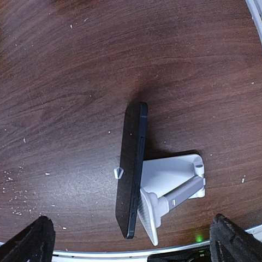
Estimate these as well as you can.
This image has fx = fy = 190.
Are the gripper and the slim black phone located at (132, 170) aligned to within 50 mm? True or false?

true

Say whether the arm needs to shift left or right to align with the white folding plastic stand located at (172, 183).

right

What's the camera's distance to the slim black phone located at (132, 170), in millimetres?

179 mm

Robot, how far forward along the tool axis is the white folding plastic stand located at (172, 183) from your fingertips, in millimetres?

129 mm

